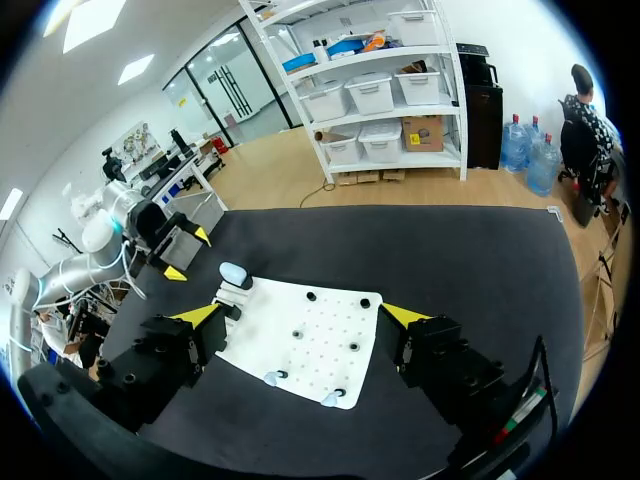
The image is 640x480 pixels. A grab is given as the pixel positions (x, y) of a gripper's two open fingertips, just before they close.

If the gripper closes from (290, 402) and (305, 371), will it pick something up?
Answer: No

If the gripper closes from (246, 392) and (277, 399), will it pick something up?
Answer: No

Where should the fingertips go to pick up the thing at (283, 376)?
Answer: [[276, 391], [280, 365]]

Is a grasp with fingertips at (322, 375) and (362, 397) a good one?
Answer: No

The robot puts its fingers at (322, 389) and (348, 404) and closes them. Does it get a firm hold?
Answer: Yes

